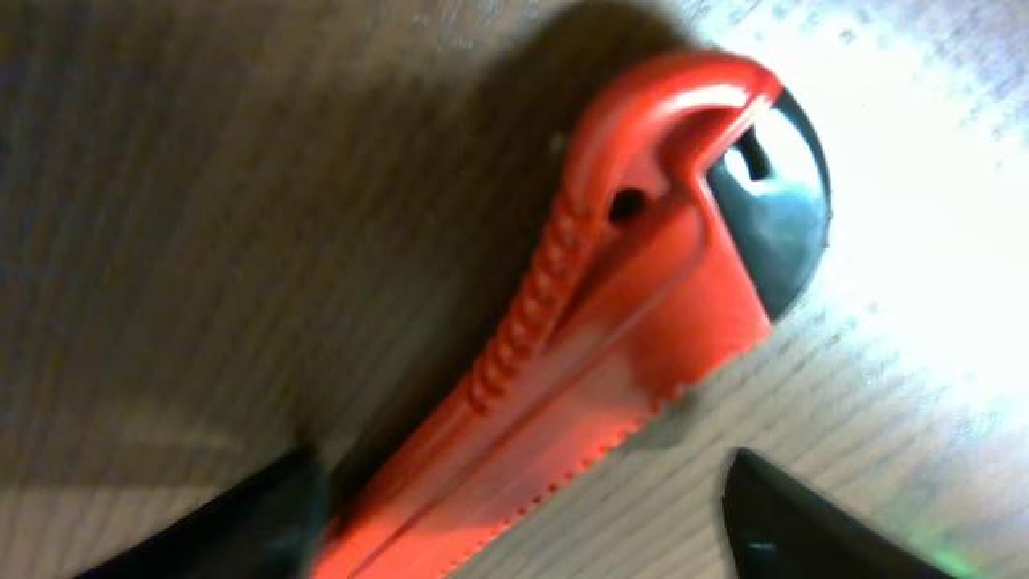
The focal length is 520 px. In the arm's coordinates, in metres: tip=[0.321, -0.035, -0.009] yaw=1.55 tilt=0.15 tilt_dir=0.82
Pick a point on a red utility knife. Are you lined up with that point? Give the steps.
Red utility knife: pixel (680, 250)
Spot straight below the gripper: (511, 474)
Error right in the image ≈ 0.018 m
Error up in the image ≈ 0.051 m
Image right, in the arm's axes = (cos(yaw), sin(yaw)) = (cos(1.55), sin(1.55)) = (0.021, 1.000)
Image up, in the arm's axes = (-sin(yaw), cos(yaw)) = (-1.000, 0.021)
Move = error right × image right + error up × image up = 0.018 × (0.021, 1.000) + 0.051 × (-1.000, 0.021) = (-0.051, 0.019) m
Target = tip + move = (0.321, -0.035) + (-0.051, 0.019) = (0.270, -0.016) m
Length of the move = √((-0.051)² + 0.019²) = 0.054 m
Lined up (within 0.02 m)? 0.054 ≥ 0.02, so no
